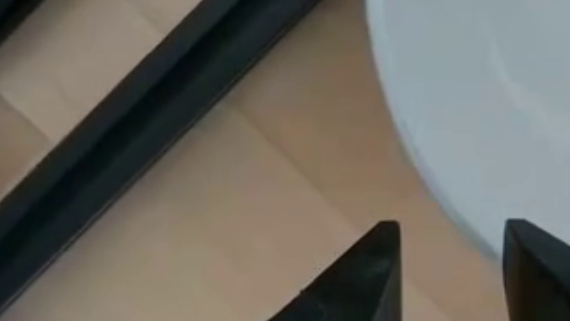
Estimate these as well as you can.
Q1. Is the spot at (x=135, y=31) at less than 13 centimetres from the camera?
A1. no

Q2. Estimate depth: the spot at (x=420, y=268). Round it.
A2. 18 centimetres

Q3. How far apart, point to point, are the spot at (x=135, y=31) and the spot at (x=27, y=128)? Round it.
A3. 4 centimetres

Q4. Along the viewing direction, how far away is the spot at (x=308, y=160)? Round it.
A4. 18 centimetres

Q5. Could you estimate how far the spot at (x=199, y=135) is from the camera? Round it.
A5. 18 centimetres

Q6. How far do you reckon the spot at (x=308, y=160) is from the spot at (x=199, y=135)? Round it.
A6. 3 centimetres

Q7. Report the depth value at the spot at (x=27, y=128). Round it.
A7. 18 centimetres

Q8. What distance separates the spot at (x=347, y=148) from the camera? Round it.
A8. 17 centimetres

